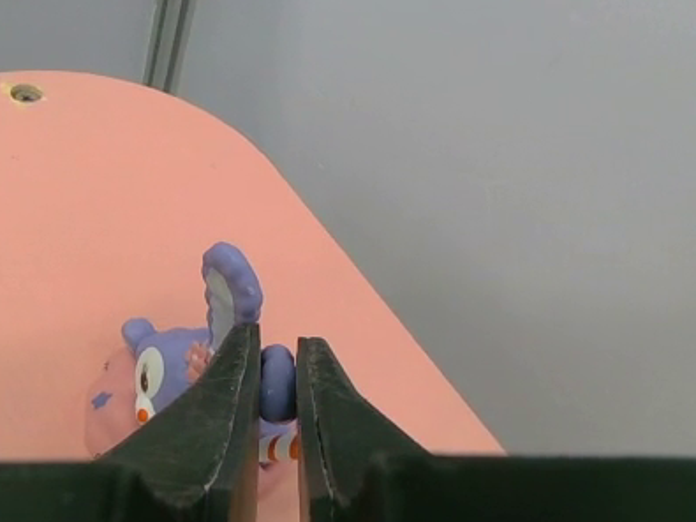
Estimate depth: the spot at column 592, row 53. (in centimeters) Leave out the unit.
44.6
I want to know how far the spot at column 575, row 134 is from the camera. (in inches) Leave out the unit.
18.5
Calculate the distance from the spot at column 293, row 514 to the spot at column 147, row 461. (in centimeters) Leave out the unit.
14.1
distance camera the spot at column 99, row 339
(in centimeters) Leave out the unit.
22.2
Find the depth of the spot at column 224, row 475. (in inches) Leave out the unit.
2.9
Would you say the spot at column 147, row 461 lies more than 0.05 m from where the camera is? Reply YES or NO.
YES
